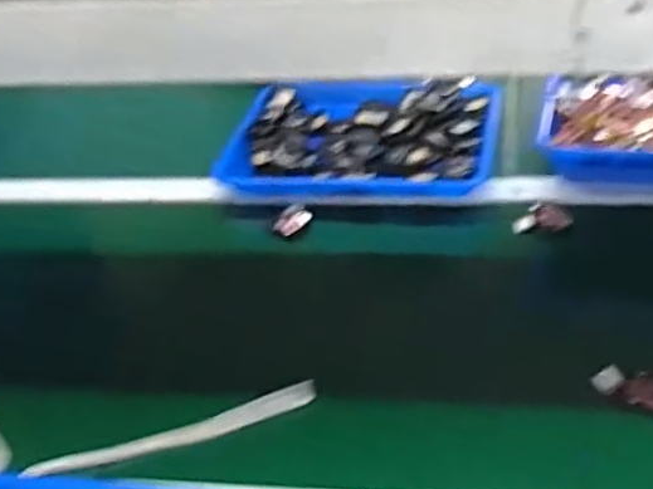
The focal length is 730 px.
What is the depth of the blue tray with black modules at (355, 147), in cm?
93.0
